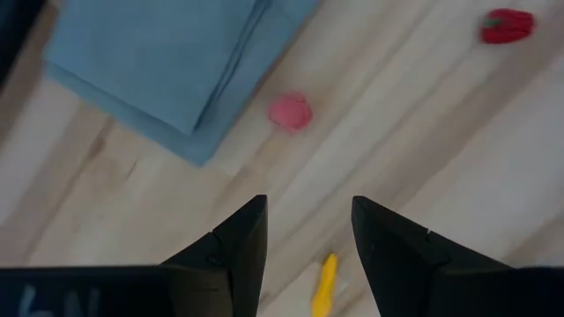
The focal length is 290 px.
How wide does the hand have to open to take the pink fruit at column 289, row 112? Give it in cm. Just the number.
2.6
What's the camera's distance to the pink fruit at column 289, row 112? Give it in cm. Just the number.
18.3
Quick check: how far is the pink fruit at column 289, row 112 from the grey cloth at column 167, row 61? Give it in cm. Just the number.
7.9
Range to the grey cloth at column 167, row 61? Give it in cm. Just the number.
16.9
